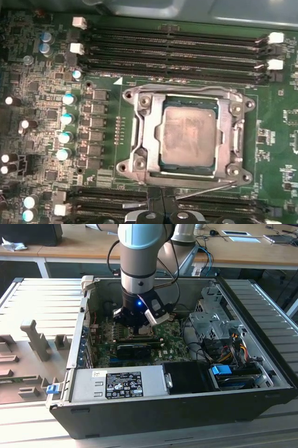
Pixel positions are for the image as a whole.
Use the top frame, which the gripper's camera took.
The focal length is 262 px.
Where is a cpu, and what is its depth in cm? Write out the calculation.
Position in the image: (188, 139)
Edge pixels: (186, 166), (189, 107)
Size in pixels = sqrt((189 - 186)^2 + (166 - 107)^2) = 59 px
Real size ≈ 4.3 cm
Distance = focal length * real size / size in pixels = 262 * 4.3 / 59 = 19.1 cm
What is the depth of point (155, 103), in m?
0.20
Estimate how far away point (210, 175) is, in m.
0.19
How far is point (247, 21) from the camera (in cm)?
20.3
